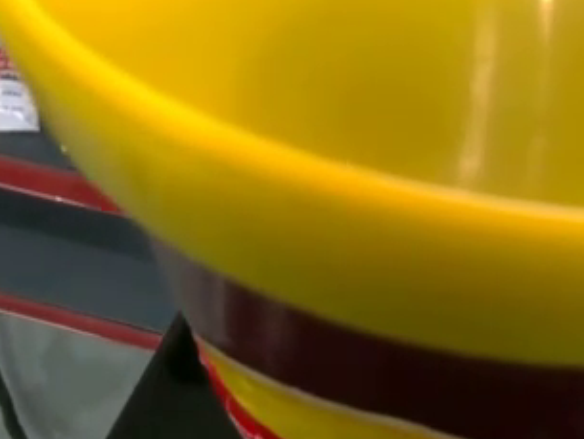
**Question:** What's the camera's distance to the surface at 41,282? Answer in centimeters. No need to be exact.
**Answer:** 114 centimeters

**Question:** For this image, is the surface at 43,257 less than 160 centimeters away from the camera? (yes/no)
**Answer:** Yes

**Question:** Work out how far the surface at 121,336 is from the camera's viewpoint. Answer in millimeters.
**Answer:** 1124 millimeters

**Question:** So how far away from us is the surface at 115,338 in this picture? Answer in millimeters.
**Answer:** 1134 millimeters

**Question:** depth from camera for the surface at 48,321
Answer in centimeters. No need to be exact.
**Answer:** 115 centimeters

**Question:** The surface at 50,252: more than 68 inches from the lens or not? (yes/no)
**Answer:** No

